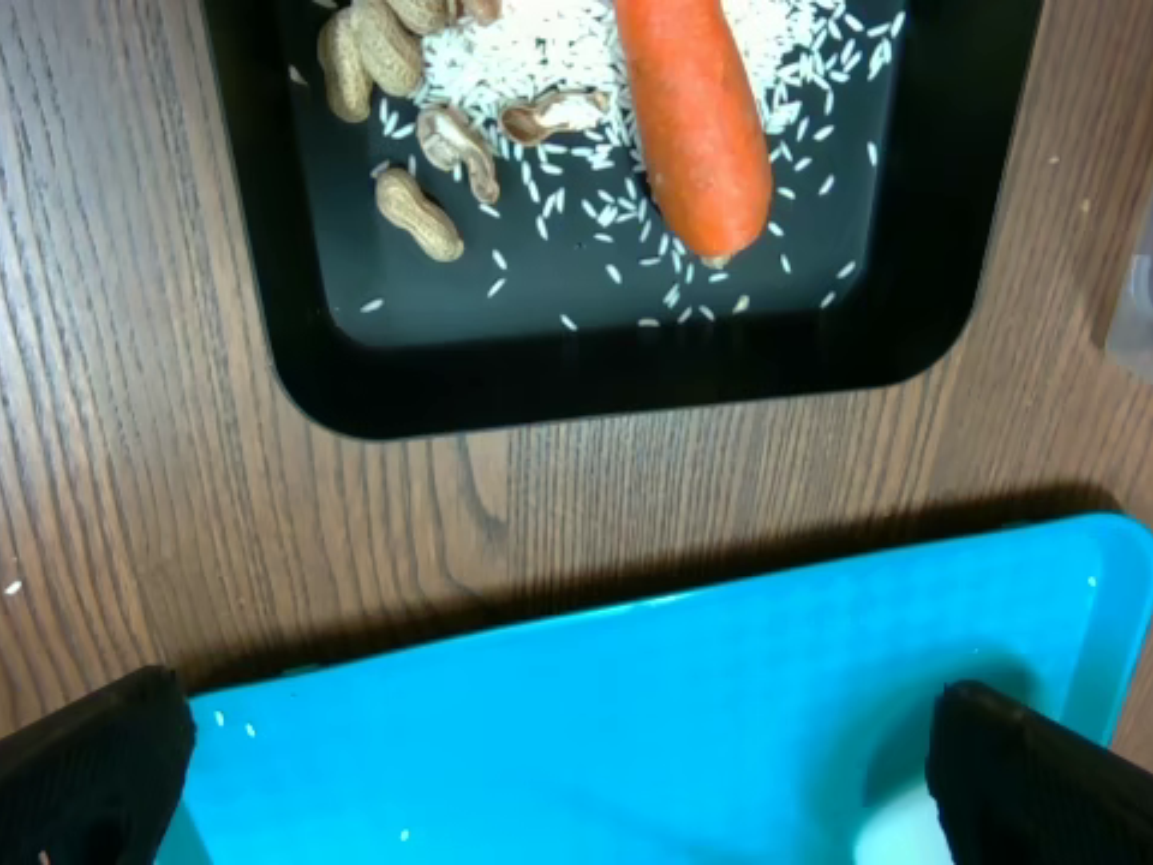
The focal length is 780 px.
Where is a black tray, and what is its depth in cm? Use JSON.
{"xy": [472, 364], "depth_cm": 22.9}
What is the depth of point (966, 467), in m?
0.293
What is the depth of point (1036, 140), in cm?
23.9
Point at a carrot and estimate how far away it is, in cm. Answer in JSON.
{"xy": [695, 104], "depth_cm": 18.6}
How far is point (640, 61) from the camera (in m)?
0.187
